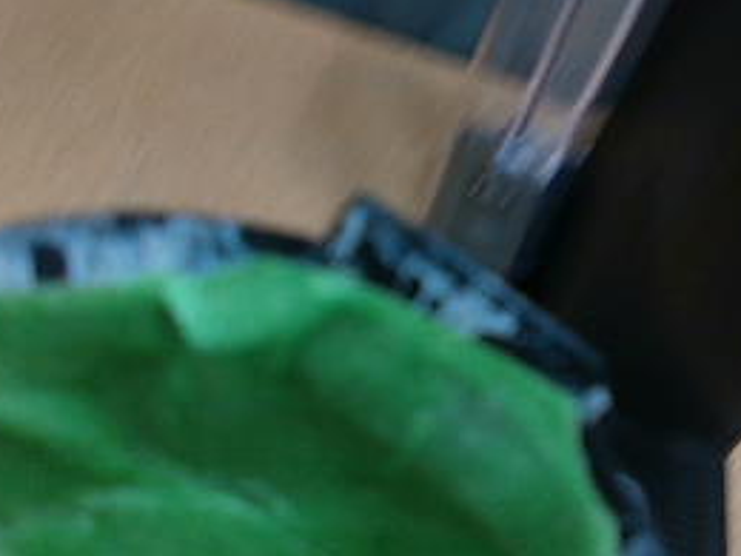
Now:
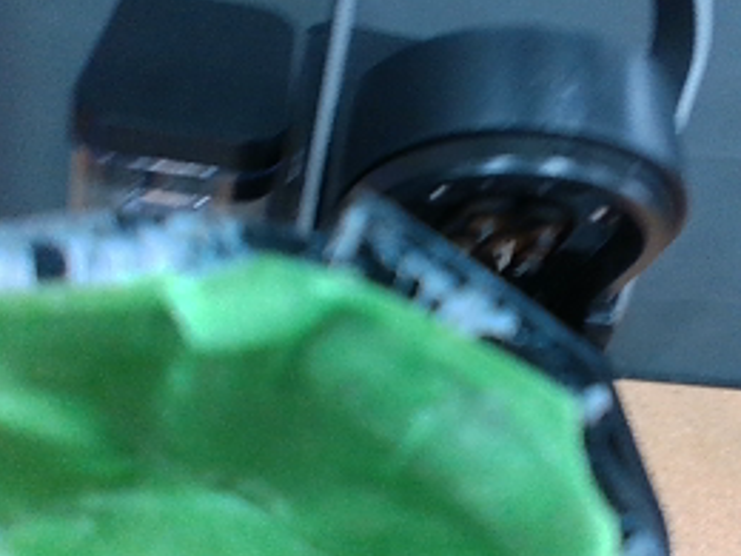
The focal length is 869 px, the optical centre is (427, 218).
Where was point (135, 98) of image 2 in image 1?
out of view
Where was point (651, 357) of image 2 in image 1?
out of view
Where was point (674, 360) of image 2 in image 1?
out of view
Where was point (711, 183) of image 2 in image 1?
out of view
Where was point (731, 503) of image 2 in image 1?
out of view
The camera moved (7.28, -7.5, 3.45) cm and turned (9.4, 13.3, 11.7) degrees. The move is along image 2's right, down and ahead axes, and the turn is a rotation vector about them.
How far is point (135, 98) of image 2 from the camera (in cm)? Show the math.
Same point in image 1: out of view, so can't triangulate
Estimated depth ≈ 31.5 cm
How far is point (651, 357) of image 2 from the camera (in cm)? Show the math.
Same point in image 1: out of view, so can't triangulate
Estimated depth ≈ 75.8 cm
